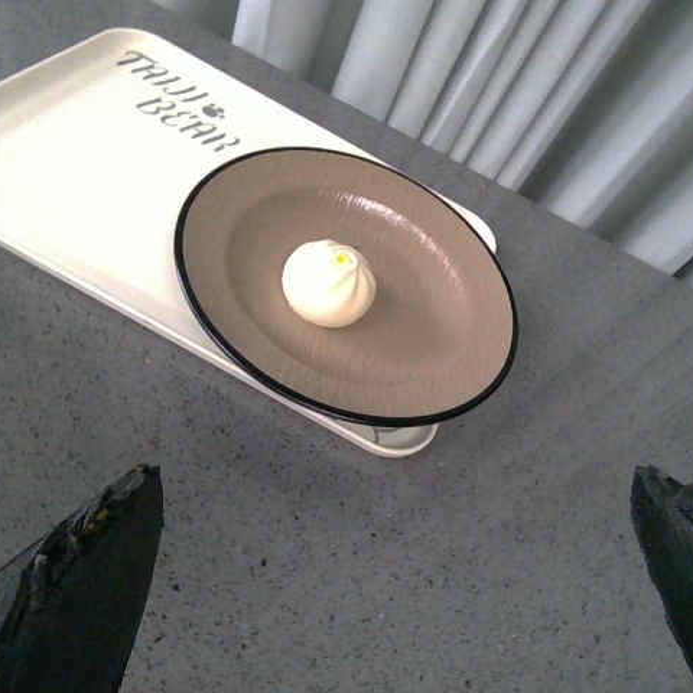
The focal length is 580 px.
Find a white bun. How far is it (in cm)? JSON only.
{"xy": [328, 283], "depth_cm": 33.4}
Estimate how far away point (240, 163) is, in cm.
37.9
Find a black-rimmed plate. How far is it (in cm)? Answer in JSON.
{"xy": [426, 348], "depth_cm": 36.4}
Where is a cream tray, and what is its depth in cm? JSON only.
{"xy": [38, 152], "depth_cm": 39.8}
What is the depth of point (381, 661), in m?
0.271
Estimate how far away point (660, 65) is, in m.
0.463
